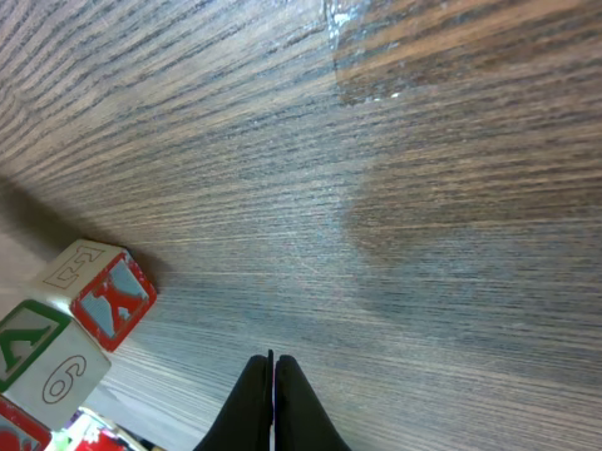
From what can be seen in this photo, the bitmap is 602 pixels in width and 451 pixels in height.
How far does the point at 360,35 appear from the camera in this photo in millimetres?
61

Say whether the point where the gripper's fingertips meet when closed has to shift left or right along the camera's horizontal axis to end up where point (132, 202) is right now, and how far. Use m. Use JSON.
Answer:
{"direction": "left", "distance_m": 0.047}

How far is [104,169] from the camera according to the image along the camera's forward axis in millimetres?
120

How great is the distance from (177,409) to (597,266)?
313 millimetres

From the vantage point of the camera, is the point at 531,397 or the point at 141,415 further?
the point at 141,415

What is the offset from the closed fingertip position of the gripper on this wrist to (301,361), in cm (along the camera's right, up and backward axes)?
(0.7, -1.5, -5.4)

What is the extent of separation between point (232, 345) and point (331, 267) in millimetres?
84

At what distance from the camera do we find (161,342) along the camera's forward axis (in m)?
0.212

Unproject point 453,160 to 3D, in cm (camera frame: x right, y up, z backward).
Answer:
(2.5, 1.1, -6.9)

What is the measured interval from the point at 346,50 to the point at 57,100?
86 mm

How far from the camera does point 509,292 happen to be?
0.083m

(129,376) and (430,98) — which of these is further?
(129,376)

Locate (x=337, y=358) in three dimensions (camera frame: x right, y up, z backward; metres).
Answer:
(0.012, -0.044, -0.134)

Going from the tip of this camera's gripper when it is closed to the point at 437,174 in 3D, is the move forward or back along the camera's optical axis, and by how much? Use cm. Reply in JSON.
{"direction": "back", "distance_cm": 2.3}

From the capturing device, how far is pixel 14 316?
13.8 cm

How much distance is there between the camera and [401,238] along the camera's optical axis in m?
0.086

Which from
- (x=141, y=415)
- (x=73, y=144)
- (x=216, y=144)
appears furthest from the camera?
(x=141, y=415)

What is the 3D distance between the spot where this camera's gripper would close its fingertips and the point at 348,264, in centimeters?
3.1

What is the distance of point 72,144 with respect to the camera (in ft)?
0.387

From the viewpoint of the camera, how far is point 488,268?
3.20 inches

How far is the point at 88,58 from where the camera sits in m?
0.090

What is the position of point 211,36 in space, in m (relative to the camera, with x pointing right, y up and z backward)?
(-0.016, 0.034, -0.072)

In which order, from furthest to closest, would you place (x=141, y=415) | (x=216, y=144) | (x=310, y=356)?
(x=141, y=415), (x=310, y=356), (x=216, y=144)

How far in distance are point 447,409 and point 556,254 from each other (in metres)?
0.072

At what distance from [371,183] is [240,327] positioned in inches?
3.69

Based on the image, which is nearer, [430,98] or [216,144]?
[430,98]

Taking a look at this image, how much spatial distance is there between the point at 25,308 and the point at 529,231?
0.157 metres
